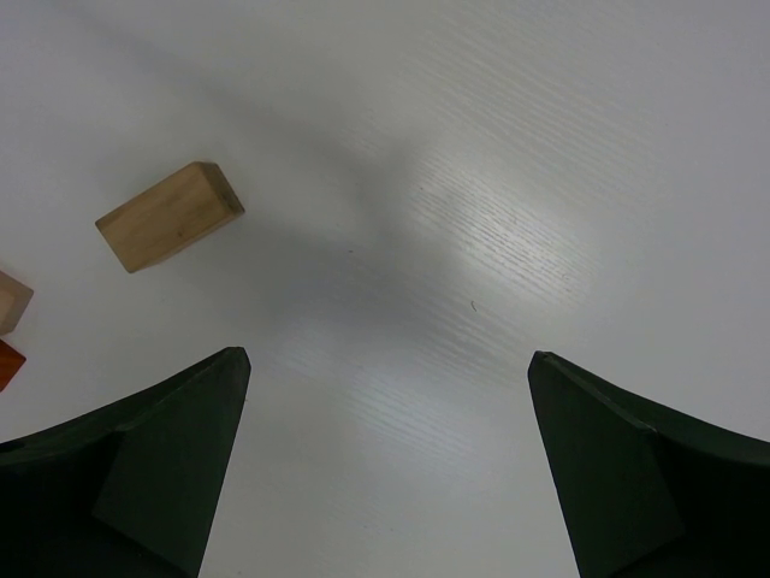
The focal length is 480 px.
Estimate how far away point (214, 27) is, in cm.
23.1
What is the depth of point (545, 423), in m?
0.134
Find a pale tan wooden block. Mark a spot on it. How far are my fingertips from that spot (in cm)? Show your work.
Where the fingertips would meet: pixel (384, 363), depth ≈ 14.9 cm
Pale tan wooden block: pixel (194, 201), depth ≈ 22.3 cm
Forward = object depth - fingertip depth = 22.3 - 14.9 = 7.4 cm
Right of the fingertips ≈ -9.2 cm
Down from the fingertips ≈ -6.6 cm
Distance = √(forward² + right² + down²) = √(7.4² + (-9.2)² + (-6.6)²) = 13.5 cm
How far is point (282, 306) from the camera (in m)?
0.264
